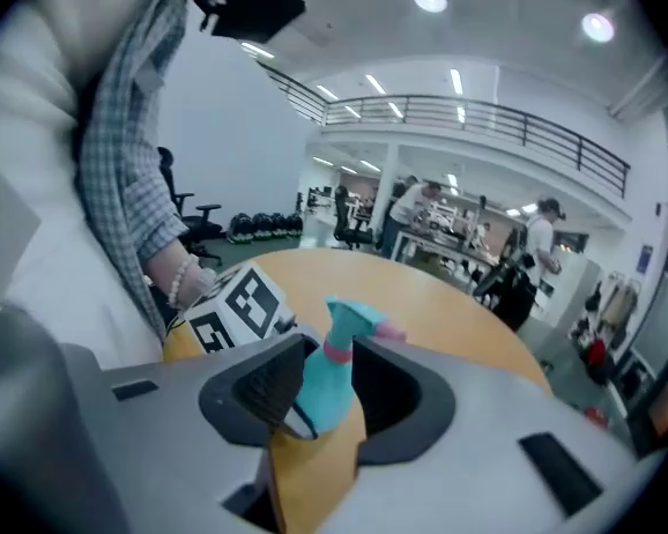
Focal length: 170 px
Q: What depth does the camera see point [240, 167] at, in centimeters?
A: 214.6 cm.
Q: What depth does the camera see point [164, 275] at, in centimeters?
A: 16.3 cm.
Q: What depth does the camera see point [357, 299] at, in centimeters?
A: 54.4 cm.
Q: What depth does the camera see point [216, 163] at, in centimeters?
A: 183.5 cm.
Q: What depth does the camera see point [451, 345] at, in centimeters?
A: 43.2 cm.
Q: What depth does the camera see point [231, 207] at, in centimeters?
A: 232.3 cm.
